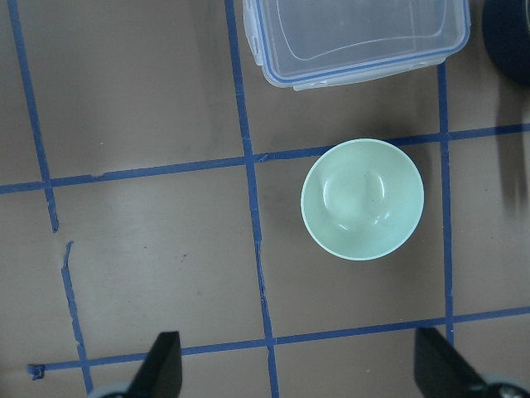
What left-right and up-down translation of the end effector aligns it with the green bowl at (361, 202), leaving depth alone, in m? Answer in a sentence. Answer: Shift 0.104 metres to the right and 0.018 metres up.
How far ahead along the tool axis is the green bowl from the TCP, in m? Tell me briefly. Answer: 0.319 metres in the pointing direction.
